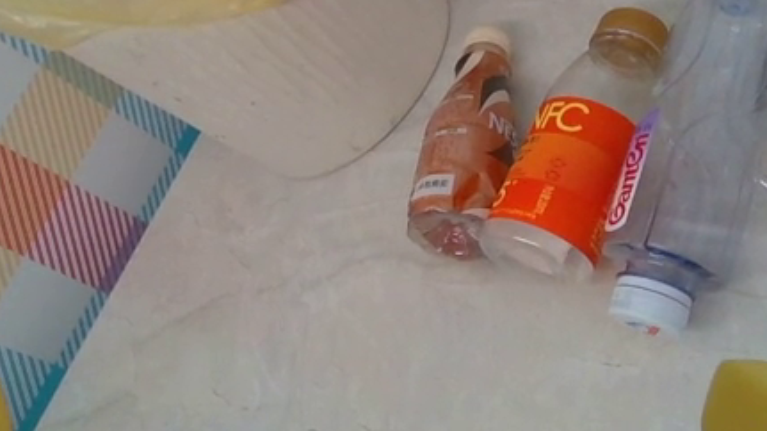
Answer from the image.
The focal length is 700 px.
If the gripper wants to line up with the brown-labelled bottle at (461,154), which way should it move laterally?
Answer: Right.
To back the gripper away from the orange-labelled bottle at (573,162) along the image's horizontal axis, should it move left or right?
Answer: Left.
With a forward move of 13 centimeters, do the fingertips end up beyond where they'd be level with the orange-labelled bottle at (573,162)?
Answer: No.
